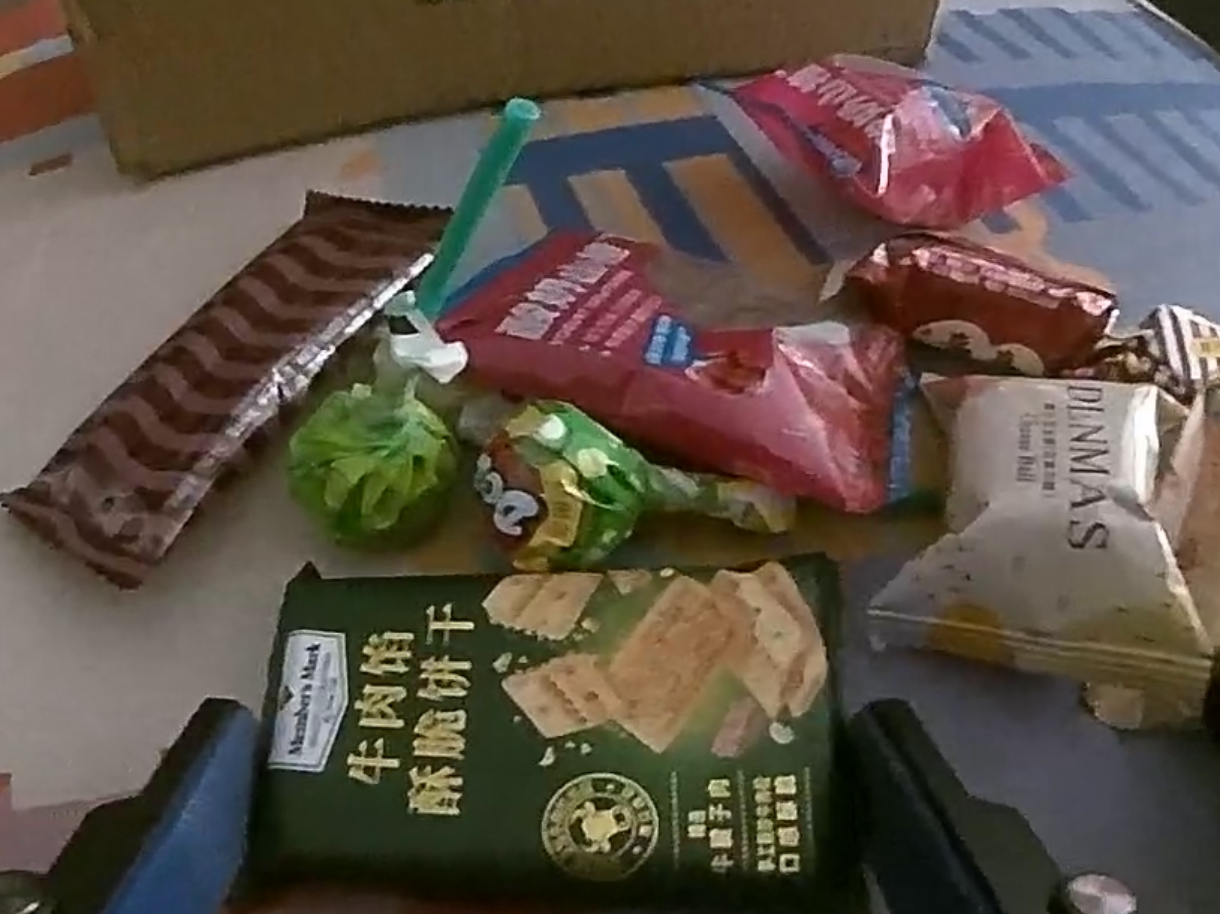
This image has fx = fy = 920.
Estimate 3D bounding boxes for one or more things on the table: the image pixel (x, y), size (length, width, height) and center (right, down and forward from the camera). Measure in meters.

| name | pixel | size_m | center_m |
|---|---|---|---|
| green lollipop | [376, 465] | [0.024, 0.018, 0.024] | [-0.035, 0.005, 0.136] |

